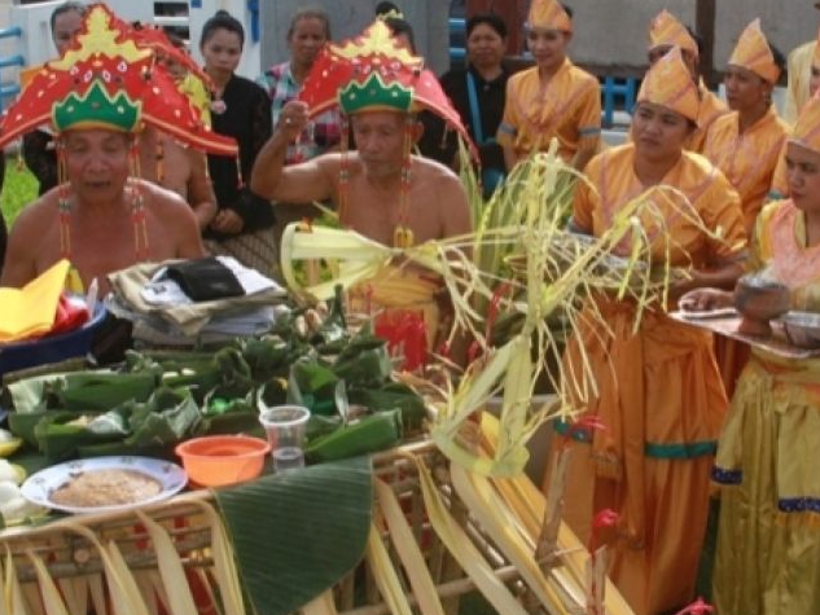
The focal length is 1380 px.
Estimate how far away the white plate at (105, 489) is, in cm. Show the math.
Endpoints: (22, 494), (184, 471)
True size ~ 30.7 cm
Apparent size = sqrt((184 - 22)**2 + (494 - 471)**2) = 164 px
Distance = focal length * true size / apparent size = 1380 * 30.7 / 164 = 258.3 cm
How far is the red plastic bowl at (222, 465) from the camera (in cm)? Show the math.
Endpoints: (179, 463), (270, 449)
True size ~ 17.4 cm
Apparent size = sqrt((270 - 179)**2 + (463 - 449)**2) = 92 px
Distance = focal length * true size / apparent size = 1380 * 17.4 / 92 = 261.0 cm
